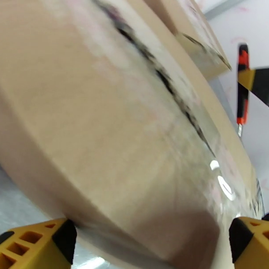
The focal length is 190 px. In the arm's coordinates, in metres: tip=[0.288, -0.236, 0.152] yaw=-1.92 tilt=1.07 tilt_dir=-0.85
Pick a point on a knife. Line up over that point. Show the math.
Knife: at (242, 99)
Spot straight below the gripper: (72, 215)
Gap right in the picture ~ 0.184 m
Gap up in the picture ~ 0.171 m
Picture right, in the arm's axes = (cos(yaw), sin(yaw)) = (cos(-1.92), sin(-1.92)) = (-0.342, -0.940)
Picture up, in the arm's axes = (-sin(yaw), cos(yaw)) = (0.940, -0.342)
Move = gap right * picture right + gap up * picture up = 0.184 * (-0.342, -0.940) + 0.171 * (0.940, -0.342) = (0.098, -0.231) m
Goal = tip + move = (0.288, -0.236) + (0.098, -0.231) = (0.386, -0.467) m
Distance to move = sqrt(0.098**2 + (-0.231)**2) = 0.251 m
Lined up to begin with (within 0.02 m)? 0.251 >= 0.02, so no
